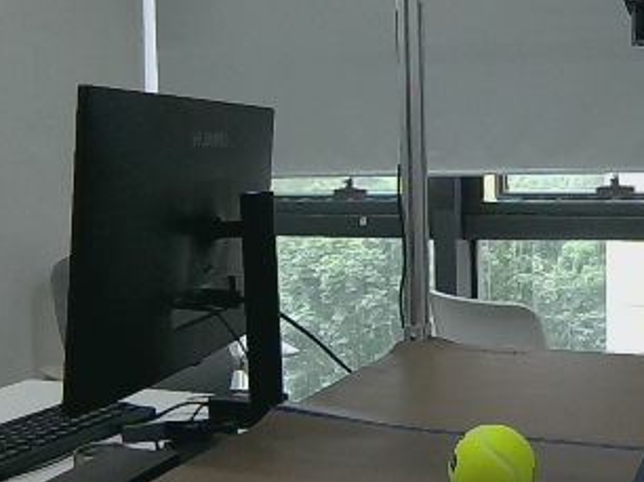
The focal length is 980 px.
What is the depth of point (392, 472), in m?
0.850
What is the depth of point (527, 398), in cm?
108.3
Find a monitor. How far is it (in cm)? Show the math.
Location: (171, 211)
Edge pixels: (173, 374), (187, 96)
Size in pixels = sqrt((187 - 173)^2 + (374 - 96)^2) = 278 px
Real size ≈ 31.4 cm
Distance = focal length * real size / size in pixels = 980 * 31.4 / 278 = 110.7 cm
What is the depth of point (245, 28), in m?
2.734
